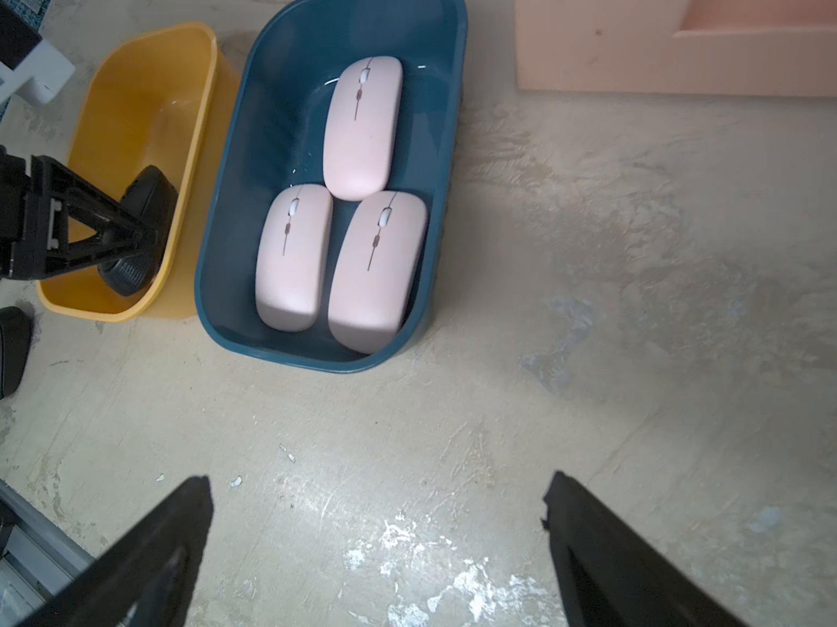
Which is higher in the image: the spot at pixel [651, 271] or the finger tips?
The spot at pixel [651, 271].
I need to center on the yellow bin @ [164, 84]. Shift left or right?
Left.
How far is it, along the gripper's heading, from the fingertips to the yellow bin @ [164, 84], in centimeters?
36.6 cm.
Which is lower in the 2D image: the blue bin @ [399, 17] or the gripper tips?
The gripper tips.
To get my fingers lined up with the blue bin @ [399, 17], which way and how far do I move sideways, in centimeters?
Right by 1.4 cm.
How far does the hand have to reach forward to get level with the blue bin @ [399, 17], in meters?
0.258 m.
